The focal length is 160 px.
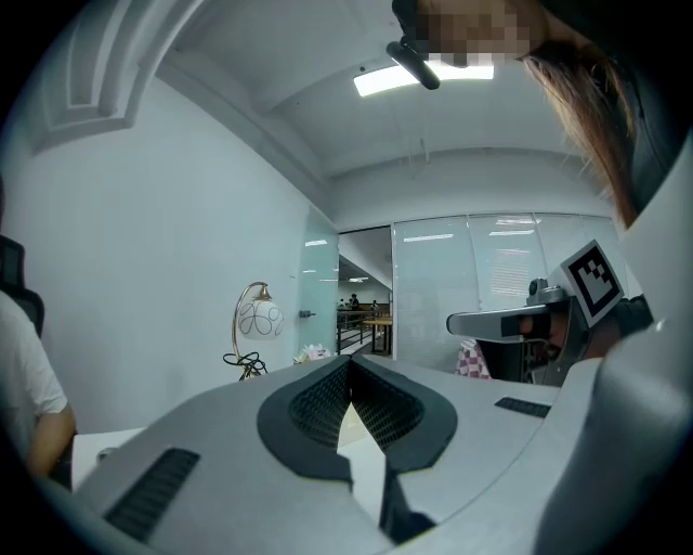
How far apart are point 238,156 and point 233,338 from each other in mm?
1571

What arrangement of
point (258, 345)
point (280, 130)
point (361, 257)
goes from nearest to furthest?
point (258, 345)
point (280, 130)
point (361, 257)

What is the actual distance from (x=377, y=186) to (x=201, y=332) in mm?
2898

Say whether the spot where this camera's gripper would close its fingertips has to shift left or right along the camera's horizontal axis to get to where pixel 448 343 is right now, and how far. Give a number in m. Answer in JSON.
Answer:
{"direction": "right", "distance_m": 1.218}

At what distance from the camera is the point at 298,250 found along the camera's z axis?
1785 mm

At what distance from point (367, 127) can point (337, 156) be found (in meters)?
0.743

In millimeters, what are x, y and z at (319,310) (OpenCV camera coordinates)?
(-352, 423, 2052)

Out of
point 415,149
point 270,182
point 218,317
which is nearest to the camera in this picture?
point 218,317

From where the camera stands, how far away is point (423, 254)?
2.043 m

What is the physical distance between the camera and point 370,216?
2460mm

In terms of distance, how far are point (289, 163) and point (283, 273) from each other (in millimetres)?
1591

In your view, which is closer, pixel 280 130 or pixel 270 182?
pixel 270 182

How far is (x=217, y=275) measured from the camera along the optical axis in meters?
0.967

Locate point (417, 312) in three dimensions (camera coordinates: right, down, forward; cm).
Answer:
(88.2, 44.4, 194.5)

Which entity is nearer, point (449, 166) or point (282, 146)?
point (282, 146)

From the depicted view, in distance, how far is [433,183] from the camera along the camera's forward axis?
2.104 metres

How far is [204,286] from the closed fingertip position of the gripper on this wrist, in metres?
1.226

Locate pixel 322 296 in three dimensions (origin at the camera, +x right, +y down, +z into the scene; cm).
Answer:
(-33.4, 25.0, 212.9)

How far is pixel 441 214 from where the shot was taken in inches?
78.66

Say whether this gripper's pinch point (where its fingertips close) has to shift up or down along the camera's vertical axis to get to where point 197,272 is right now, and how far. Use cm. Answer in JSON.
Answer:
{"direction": "up", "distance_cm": 8.6}

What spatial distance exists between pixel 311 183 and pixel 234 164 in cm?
147.4

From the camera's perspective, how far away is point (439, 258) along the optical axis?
1.951 meters

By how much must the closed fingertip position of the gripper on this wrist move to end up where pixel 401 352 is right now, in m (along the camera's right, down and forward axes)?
(0.677, 0.909, 1.815)

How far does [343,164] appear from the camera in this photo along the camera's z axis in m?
2.348

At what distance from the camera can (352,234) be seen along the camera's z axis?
3.012 meters

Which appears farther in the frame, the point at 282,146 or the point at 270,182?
the point at 282,146

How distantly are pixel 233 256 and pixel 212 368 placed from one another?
0.819 meters
